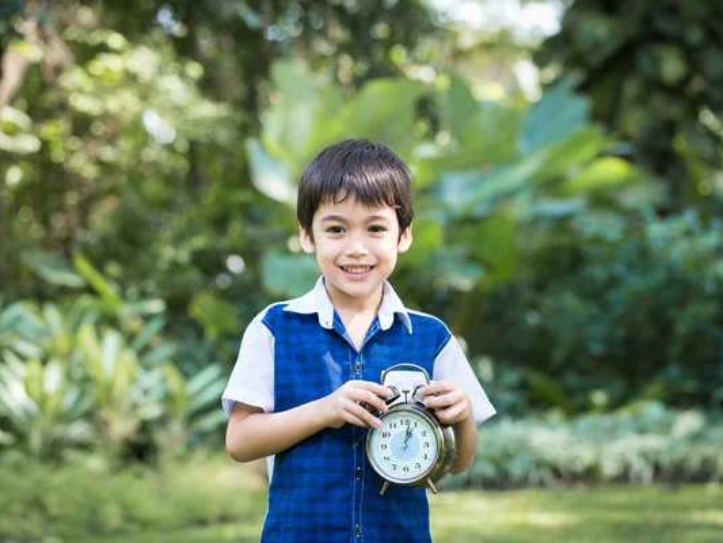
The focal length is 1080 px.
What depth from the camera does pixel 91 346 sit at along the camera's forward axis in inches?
257

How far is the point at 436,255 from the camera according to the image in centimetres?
786

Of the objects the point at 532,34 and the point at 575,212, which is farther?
the point at 532,34

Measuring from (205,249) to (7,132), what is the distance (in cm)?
202

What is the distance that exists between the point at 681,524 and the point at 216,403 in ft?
10.6

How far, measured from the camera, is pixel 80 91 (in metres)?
8.01

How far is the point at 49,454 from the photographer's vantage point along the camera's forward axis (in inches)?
245

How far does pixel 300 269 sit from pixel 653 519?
9.57ft

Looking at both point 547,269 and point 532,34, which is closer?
point 547,269

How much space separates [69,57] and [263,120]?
77.4 inches

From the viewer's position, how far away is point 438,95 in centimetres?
948

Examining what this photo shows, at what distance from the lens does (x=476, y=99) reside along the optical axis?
8671 mm

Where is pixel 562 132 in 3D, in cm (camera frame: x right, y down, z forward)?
(170, -118, 913)

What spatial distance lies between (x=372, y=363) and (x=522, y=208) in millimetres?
6457

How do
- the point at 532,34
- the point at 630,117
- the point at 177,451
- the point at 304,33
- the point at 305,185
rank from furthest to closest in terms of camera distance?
the point at 532,34 → the point at 630,117 → the point at 304,33 → the point at 177,451 → the point at 305,185

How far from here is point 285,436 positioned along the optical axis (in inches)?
79.5

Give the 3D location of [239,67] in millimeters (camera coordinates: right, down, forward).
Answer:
(-1120, -1873, 9876)

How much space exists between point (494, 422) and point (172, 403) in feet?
8.60

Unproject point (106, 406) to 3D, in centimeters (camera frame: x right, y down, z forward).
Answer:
(-151, 80, 636)

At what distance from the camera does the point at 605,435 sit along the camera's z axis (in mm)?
7233

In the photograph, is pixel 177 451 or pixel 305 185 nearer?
pixel 305 185

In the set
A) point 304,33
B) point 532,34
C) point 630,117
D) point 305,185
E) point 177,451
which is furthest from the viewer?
point 532,34

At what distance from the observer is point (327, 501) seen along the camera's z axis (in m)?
2.04
